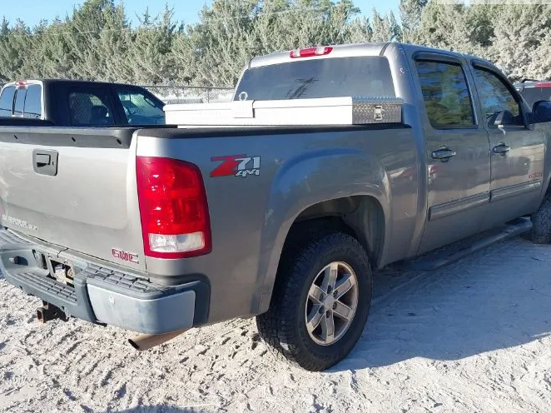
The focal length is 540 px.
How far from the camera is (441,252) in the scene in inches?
184

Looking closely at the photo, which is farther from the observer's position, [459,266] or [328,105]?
[459,266]

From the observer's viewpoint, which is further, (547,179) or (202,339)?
(547,179)

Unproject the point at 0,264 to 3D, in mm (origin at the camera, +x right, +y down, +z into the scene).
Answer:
(-1713, 361, 3364)

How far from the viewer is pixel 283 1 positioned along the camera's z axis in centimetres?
4508

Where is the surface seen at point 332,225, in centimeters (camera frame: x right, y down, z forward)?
(37, 12, 347)

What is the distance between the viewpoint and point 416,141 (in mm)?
3670

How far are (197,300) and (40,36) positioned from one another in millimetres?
47728

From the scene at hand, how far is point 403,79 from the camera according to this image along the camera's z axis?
381 centimetres

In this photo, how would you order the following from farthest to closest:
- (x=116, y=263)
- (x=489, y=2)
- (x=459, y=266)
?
(x=489, y=2) → (x=459, y=266) → (x=116, y=263)

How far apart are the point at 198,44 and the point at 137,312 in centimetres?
3091

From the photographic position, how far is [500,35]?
24.2m

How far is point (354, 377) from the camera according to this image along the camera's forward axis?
323 cm

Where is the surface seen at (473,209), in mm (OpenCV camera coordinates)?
(1617, 25, 4398)

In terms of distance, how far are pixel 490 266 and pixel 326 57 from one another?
104 inches

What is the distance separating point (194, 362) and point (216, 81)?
95.0 feet

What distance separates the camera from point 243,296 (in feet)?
9.01

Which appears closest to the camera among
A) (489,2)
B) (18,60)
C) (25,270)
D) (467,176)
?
(25,270)

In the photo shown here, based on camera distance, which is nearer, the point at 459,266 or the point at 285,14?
the point at 459,266

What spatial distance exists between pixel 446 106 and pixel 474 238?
1865 millimetres

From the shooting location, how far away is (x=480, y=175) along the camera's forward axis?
4376mm

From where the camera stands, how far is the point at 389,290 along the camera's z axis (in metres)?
4.57

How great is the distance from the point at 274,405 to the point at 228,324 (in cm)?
111
